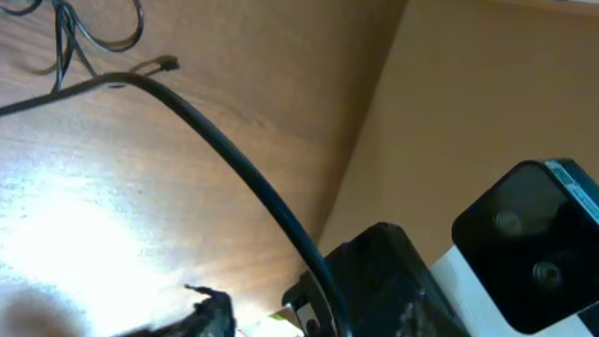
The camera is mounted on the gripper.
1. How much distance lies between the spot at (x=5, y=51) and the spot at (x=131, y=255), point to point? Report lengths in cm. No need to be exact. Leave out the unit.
26
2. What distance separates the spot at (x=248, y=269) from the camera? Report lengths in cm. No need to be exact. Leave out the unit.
74
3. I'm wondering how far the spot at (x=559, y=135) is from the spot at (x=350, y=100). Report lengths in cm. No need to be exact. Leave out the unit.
41
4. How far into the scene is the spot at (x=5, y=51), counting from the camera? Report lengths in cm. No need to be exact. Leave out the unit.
32
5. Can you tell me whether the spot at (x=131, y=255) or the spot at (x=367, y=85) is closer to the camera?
spot at (x=131, y=255)
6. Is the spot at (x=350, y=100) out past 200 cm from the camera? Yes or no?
no
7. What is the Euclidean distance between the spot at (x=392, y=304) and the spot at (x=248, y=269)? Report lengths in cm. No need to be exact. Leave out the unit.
64
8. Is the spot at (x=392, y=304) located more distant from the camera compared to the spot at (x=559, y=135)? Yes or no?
no
